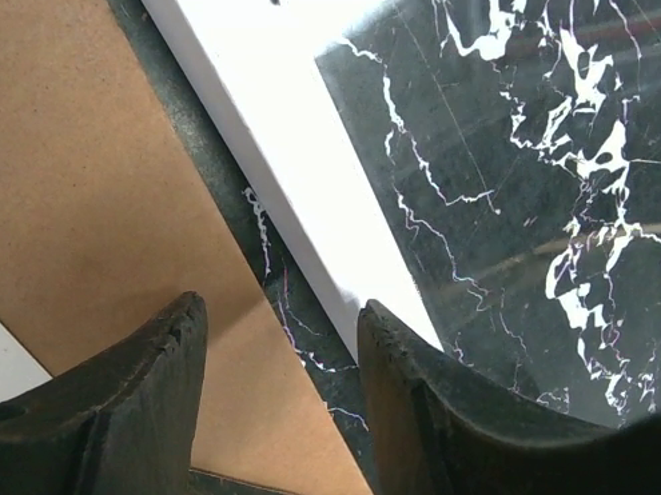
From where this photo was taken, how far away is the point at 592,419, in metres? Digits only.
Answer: 0.308
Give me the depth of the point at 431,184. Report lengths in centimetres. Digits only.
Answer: 18.7
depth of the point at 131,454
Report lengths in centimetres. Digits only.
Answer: 7.7
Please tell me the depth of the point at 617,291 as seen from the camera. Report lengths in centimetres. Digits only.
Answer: 27.3
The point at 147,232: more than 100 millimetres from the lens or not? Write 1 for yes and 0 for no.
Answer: 1
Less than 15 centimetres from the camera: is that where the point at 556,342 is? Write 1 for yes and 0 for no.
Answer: 0
